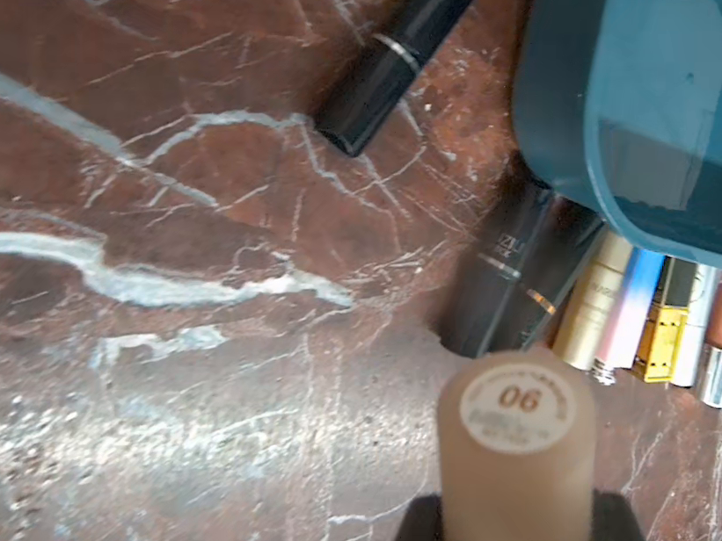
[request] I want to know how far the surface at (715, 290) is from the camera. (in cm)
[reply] I'd estimate 31.7 cm.
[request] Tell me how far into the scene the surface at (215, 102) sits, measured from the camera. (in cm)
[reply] That's 20.3 cm.
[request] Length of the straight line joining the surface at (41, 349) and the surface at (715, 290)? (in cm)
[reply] About 31.7 cm apart.
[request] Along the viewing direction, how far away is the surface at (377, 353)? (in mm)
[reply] Estimated at 249 mm.
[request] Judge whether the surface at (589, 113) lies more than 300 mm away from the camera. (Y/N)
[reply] N.
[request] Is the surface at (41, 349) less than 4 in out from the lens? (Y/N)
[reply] N.
